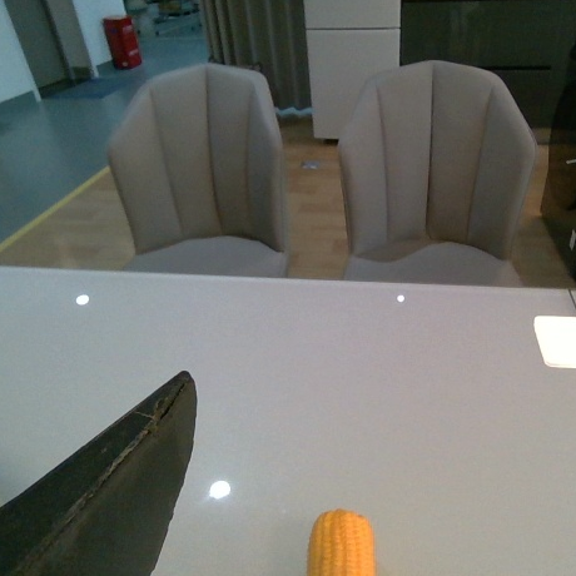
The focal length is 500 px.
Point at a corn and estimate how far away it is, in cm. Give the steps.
Position in the image: (341, 545)
Edges: (308, 542), (375, 542)
Apparent size = 375 − 308 = 67 px
Physical size ≈ 5.0 cm
Depth = focal length × physical size ÷ apparent size = 500 × 5.0 ÷ 67 = 37.3 cm
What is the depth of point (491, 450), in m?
0.51
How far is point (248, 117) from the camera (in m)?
1.14
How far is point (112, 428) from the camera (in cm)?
8.1
